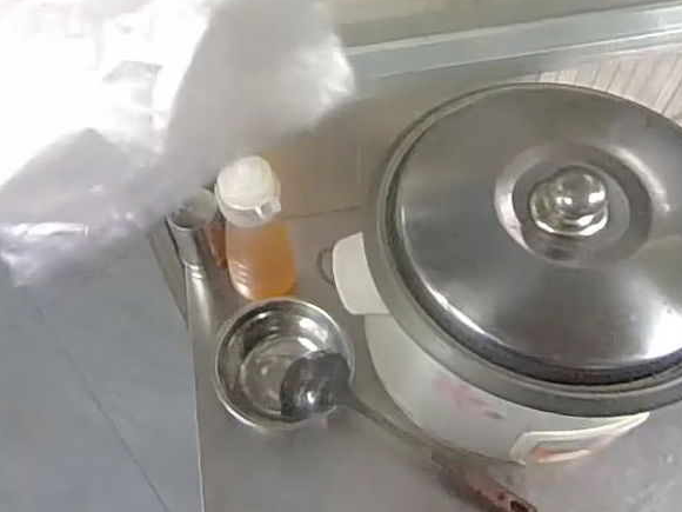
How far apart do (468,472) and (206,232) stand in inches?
15.75

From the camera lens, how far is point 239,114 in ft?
0.845

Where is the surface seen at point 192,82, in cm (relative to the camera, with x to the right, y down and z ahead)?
(-5.2, -6.0, 23.6)

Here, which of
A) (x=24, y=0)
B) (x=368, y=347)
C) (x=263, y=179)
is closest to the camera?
(x=24, y=0)

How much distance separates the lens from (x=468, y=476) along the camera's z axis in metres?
0.722

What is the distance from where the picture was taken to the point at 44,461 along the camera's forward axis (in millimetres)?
1552

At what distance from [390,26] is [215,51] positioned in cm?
165.9

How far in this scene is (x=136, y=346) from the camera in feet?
5.402

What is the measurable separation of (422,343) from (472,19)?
4.750 feet

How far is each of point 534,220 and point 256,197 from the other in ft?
0.884

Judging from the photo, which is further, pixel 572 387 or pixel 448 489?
pixel 448 489

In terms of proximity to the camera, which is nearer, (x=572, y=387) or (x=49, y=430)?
(x=572, y=387)

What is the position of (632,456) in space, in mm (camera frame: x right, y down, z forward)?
(316, 219, 768)

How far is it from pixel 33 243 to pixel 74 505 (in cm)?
152.0

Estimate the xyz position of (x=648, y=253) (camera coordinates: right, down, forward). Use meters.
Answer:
(0.334, -0.002, 0.775)

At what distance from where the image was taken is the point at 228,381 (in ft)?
2.486

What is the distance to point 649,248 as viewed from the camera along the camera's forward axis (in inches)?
30.61

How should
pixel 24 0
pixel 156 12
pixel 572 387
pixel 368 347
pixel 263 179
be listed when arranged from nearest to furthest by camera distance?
pixel 24 0, pixel 156 12, pixel 572 387, pixel 263 179, pixel 368 347

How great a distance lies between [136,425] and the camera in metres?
1.594

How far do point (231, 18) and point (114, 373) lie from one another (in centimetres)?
154.1

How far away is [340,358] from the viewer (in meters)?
0.744

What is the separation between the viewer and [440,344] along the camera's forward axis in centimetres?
56.4

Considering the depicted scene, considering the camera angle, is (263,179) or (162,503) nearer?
(263,179)
